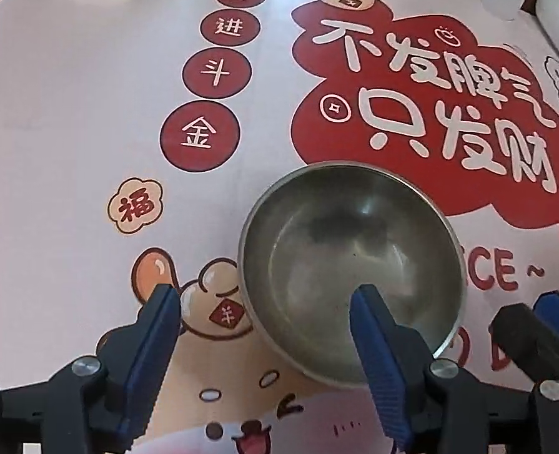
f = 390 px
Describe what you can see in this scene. An empty grey-brown bowl sits on a pale cloth printed with Chinese characters, red shapes and paw prints. Dark gripper parts show along the bottom edge, and another dark object is partly visible at the right.
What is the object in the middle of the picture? It is an empty grey-brown bowl.
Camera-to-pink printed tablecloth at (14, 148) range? 9.1 in.
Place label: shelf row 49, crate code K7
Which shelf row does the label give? The label gives shelf row 49.
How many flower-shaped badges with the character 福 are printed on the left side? Just one.
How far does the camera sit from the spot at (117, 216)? 8.8 in.
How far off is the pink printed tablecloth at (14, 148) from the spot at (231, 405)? 9.1 in.
